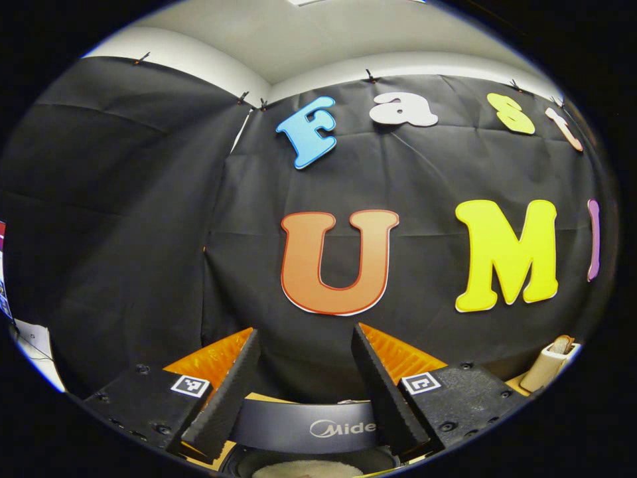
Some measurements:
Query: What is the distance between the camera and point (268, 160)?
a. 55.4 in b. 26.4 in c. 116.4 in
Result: b. 26.4 in
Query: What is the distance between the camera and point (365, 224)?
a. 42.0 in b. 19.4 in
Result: b. 19.4 in
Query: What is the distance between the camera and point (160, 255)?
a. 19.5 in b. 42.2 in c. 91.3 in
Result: a. 19.5 in
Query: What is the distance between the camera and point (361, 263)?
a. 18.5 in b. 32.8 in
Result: a. 18.5 in
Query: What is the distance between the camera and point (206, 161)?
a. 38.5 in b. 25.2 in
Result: b. 25.2 in
